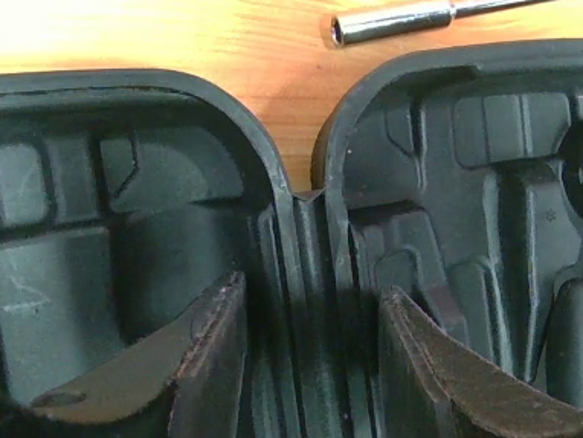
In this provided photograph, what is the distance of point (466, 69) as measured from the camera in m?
0.148

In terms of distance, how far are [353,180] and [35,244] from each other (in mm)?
81

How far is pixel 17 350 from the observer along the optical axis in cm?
13.5

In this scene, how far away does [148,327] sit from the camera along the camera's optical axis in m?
0.144

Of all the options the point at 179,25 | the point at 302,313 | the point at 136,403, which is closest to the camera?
the point at 136,403

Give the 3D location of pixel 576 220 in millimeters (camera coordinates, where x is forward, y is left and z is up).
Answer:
(184, -90, 0)

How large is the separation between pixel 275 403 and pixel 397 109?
8.6 centimetres

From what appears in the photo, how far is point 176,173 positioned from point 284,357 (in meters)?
0.052

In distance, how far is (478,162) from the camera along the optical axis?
176 mm

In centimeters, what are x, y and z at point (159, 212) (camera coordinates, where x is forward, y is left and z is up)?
(14.6, 3.2, 0.1)

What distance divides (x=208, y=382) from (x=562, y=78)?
5.30 inches

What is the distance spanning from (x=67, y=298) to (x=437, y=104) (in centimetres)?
11.1

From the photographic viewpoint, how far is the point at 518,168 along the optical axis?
174 mm

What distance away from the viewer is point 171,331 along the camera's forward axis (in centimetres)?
10.6

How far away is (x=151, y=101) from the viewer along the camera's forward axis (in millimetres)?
131

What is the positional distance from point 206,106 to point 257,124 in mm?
12

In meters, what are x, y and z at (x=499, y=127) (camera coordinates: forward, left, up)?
(0.178, -0.063, 0.028)

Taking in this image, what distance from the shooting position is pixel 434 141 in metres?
0.172

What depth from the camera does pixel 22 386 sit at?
0.136 meters

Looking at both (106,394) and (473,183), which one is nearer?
(106,394)

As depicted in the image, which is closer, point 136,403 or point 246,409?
point 136,403

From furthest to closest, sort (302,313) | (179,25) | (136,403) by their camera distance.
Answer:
(179,25)
(302,313)
(136,403)

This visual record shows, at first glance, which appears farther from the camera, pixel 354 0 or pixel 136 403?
pixel 354 0
